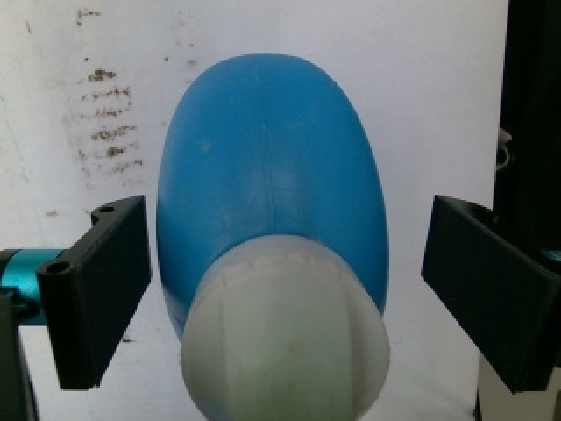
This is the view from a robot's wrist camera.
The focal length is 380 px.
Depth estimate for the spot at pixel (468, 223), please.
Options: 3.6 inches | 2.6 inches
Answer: 3.6 inches
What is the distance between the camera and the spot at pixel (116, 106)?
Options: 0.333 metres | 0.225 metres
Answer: 0.225 metres
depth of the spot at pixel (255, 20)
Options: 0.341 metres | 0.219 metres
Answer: 0.219 metres
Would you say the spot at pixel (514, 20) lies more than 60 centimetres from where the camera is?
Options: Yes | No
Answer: No
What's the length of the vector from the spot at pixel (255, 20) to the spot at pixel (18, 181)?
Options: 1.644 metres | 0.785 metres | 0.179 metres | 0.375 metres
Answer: 0.179 metres
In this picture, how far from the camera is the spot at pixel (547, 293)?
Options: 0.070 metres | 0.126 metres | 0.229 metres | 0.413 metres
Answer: 0.070 metres
